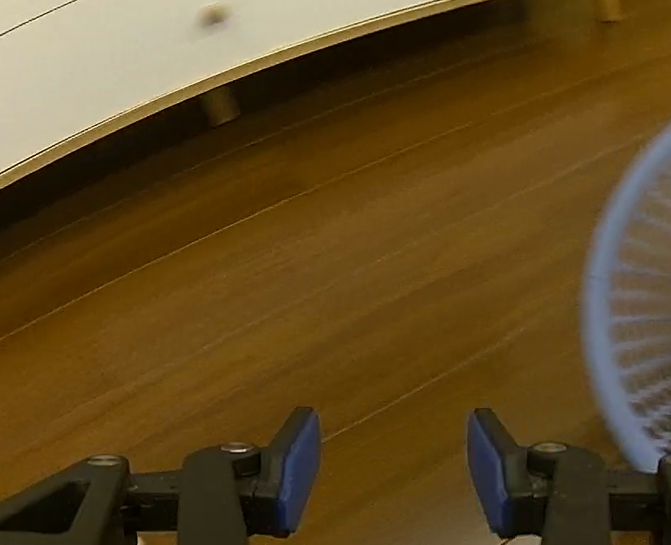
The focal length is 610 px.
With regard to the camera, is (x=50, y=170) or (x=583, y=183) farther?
(x=50, y=170)

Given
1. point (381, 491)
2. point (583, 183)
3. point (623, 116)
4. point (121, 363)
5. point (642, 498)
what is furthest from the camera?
point (623, 116)

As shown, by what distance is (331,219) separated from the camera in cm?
64.6

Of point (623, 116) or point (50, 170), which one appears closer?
point (623, 116)

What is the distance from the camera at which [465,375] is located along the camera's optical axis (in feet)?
1.567

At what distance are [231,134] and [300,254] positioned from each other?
280 millimetres

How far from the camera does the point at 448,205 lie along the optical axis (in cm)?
63.4

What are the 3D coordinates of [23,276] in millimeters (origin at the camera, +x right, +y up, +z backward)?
(-381, -4, -667)

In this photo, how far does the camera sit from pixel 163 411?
50.0 centimetres

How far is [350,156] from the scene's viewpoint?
0.729m

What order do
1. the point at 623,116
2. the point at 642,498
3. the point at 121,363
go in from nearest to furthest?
the point at 642,498 < the point at 121,363 < the point at 623,116

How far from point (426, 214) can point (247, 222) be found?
0.197 meters

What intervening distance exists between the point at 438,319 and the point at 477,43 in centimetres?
57.2

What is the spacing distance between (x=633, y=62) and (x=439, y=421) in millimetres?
682

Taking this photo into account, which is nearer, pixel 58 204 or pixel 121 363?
pixel 121 363

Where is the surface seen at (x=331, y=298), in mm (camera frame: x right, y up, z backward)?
(-4, -24, -565)

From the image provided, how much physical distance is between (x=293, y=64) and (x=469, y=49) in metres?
0.280

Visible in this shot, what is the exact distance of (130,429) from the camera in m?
0.491

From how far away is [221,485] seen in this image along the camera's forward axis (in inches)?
3.60

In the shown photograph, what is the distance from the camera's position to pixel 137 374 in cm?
53.3

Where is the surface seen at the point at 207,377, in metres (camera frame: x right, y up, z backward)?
(-0.114, -0.091, -0.519)

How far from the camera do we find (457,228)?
23.87 inches

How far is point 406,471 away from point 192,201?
43.2 centimetres
